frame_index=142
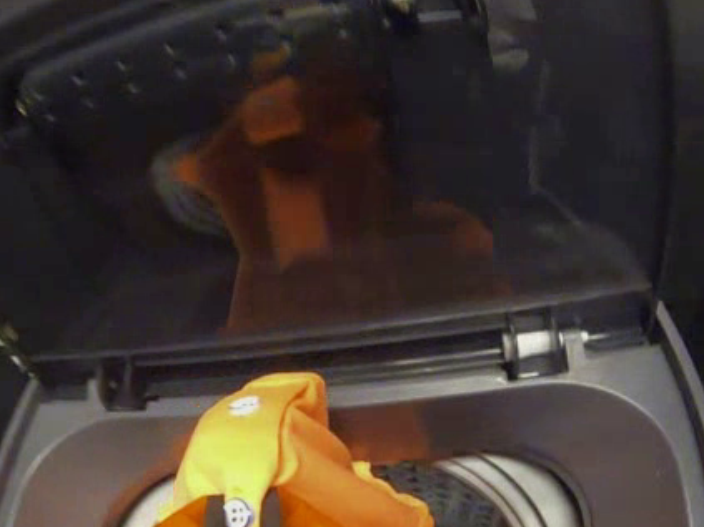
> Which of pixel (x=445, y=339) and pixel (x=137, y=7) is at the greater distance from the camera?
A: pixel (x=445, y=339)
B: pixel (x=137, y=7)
A
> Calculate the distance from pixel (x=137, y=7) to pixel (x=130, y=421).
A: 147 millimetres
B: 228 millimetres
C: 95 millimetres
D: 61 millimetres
B
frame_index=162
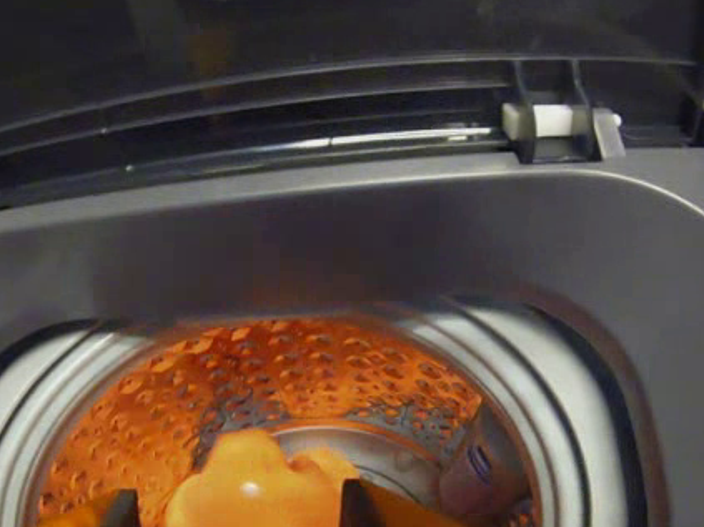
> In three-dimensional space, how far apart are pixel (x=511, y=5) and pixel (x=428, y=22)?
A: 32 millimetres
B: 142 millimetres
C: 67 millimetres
A
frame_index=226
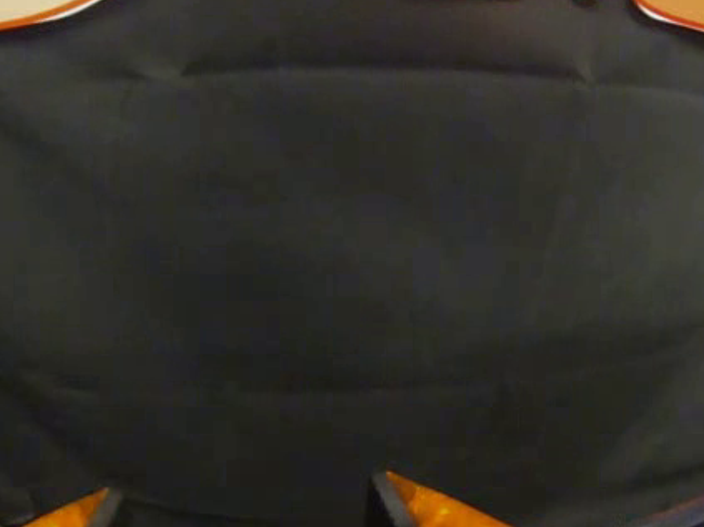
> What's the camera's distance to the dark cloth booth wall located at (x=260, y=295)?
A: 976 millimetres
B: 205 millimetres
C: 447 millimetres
C
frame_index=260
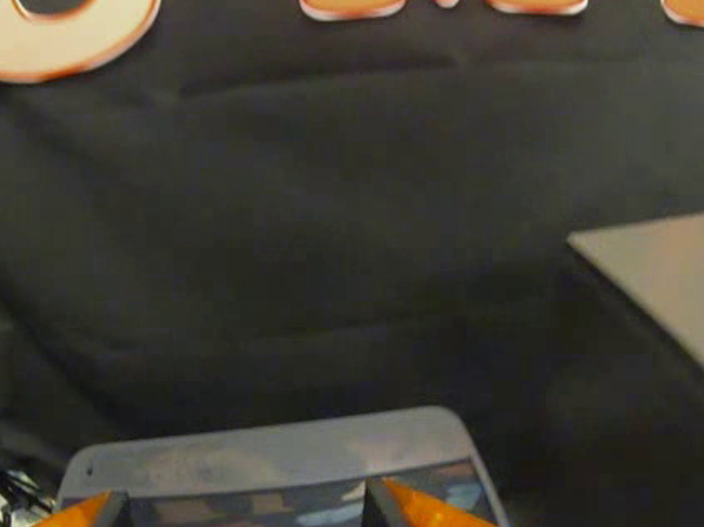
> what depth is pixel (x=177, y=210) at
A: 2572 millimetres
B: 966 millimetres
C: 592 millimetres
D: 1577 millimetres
C
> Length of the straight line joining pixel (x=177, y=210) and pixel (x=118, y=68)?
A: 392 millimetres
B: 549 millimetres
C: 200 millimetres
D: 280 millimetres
C
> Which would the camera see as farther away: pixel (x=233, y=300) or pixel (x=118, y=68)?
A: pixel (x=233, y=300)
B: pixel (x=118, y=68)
A
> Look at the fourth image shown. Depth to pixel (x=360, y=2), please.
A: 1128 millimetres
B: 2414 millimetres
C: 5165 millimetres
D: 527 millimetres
D
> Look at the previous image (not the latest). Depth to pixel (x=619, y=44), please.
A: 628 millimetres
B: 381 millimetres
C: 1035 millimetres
B
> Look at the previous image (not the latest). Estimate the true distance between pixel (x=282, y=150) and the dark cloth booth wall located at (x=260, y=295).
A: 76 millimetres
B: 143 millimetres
B
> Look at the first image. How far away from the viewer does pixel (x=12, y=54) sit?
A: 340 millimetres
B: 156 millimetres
B
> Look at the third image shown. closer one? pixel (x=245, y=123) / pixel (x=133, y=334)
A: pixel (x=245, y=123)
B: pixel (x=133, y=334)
A
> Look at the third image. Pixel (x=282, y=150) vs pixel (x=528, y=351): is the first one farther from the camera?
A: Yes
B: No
B
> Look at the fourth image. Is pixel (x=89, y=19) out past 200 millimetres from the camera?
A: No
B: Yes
B
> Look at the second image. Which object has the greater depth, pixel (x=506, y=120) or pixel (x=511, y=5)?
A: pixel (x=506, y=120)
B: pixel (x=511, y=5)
A
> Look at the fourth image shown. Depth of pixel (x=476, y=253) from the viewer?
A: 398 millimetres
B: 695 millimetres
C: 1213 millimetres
B
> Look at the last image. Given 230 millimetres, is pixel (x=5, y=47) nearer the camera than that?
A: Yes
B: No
B
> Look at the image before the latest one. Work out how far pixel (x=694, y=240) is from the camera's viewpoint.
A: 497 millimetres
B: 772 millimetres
A
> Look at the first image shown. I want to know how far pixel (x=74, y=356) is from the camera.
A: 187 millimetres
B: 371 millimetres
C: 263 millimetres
C
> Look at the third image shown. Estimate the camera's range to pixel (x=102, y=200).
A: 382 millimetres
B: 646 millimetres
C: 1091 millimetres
A
